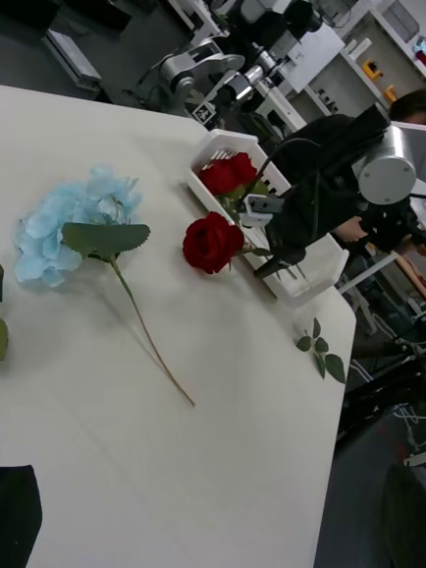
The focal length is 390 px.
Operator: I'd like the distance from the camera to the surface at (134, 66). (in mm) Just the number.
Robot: 3286
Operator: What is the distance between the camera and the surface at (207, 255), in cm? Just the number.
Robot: 58.8
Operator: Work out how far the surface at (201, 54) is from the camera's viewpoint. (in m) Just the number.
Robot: 2.029
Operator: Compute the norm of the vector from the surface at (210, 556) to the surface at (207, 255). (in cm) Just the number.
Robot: 37.9
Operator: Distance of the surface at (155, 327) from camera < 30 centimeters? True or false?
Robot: False.
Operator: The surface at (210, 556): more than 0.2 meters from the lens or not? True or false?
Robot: True.
